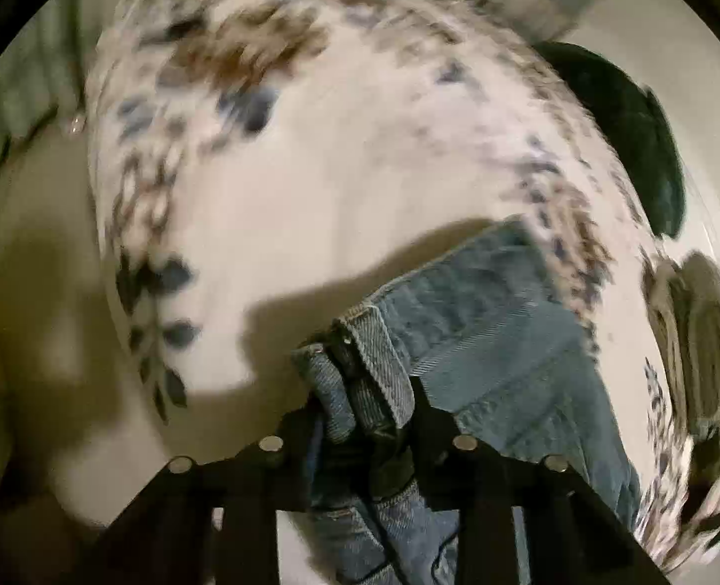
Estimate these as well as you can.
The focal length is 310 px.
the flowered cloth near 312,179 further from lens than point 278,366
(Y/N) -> Y
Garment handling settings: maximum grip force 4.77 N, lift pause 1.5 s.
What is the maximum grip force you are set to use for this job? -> 4.77 N
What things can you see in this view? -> There is a blue denim garment, a cream floral cloth, a dark green object, some folded greyish-brown fabric, and your black gripper.
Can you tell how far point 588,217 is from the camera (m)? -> Roughly 0.365 metres
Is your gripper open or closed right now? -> Your gripper's jaws are partly open, with denim fabric between them.
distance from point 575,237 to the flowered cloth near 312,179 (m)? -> Roughly 0.318 metres
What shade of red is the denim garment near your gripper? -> It isn't red; it's blue.
